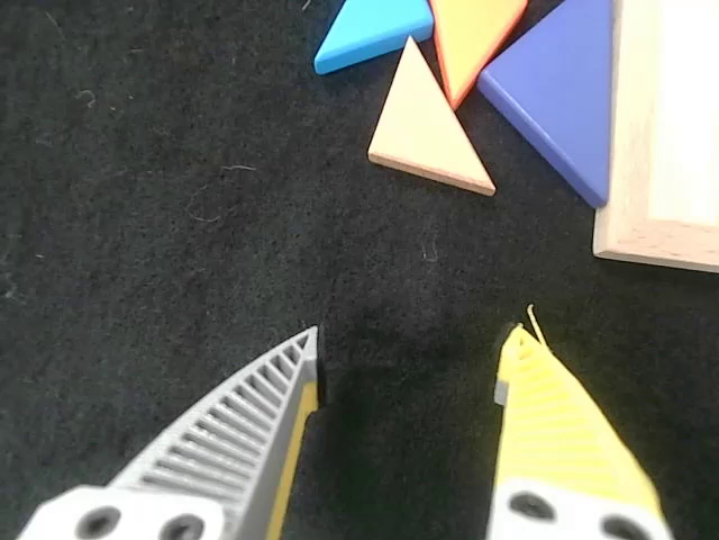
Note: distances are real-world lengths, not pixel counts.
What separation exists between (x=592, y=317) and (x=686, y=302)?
0.025 m

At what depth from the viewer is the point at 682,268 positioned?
134mm

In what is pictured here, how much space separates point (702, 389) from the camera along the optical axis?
133mm

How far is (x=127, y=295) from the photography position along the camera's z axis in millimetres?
141

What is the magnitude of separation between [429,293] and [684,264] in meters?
0.065

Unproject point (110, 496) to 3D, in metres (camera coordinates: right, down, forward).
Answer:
(-0.034, 0.033, 0.073)

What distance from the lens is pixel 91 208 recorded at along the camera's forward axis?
0.473 ft

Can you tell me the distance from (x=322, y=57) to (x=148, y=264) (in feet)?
0.242

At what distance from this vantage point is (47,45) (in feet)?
0.496

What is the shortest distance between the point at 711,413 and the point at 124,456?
0.154 meters

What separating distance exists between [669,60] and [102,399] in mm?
177

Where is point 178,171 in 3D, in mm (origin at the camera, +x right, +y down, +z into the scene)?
(-48, -26, 144)

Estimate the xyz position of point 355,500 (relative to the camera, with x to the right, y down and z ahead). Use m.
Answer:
(0.002, 0.061, 0.133)

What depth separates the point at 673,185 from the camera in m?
0.131

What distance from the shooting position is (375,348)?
137 millimetres

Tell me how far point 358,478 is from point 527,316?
6.2 centimetres

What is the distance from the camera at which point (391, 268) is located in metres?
0.139

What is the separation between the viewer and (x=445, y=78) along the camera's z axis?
0.138m
